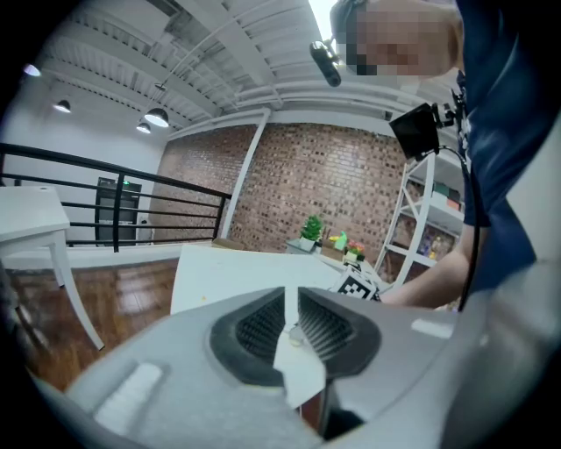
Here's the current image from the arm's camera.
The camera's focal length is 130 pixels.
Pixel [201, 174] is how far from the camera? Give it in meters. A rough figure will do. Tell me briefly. Estimated at 2.6 meters.
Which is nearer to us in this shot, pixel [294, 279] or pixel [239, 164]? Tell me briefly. Pixel [294, 279] is nearer the lens.
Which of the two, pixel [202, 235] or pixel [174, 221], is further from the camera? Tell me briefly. Pixel [174, 221].
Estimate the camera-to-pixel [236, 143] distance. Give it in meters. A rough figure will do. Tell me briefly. About 2.2 meters from the camera.
